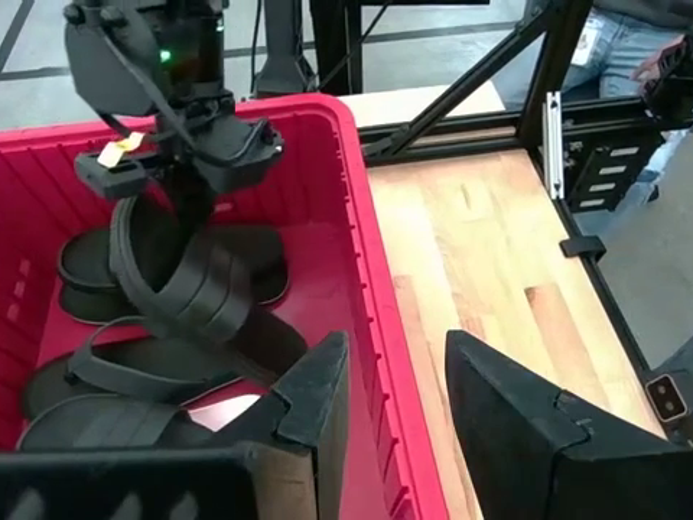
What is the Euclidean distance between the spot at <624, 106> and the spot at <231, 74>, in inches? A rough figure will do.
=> They're about 78 inches apart.
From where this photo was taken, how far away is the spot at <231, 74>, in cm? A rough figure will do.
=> Depth: 233 centimetres.
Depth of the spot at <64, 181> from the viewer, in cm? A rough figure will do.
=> Around 54 centimetres.
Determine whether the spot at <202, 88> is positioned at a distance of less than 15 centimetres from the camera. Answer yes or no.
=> No
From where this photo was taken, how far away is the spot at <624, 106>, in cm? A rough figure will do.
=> The spot at <624, 106> sits about 78 centimetres away.
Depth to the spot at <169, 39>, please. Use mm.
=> It's 305 millimetres away.
